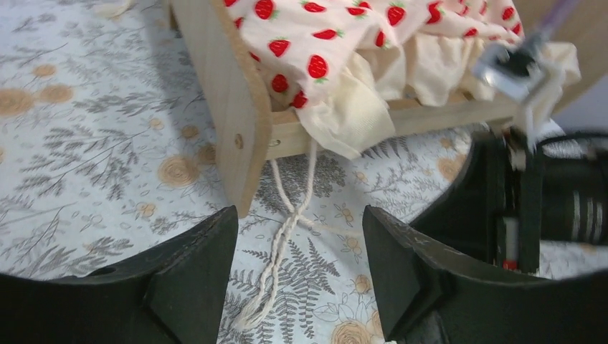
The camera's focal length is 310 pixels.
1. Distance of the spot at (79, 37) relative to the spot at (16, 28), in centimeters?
around 6.2 centimeters
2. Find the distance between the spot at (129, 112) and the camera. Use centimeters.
around 34.2 centimeters
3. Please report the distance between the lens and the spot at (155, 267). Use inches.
around 2.9 inches
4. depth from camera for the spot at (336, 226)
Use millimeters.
around 338 millimeters
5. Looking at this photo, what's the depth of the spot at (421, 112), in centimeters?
around 31.2 centimeters
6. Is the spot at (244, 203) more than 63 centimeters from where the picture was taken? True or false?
false
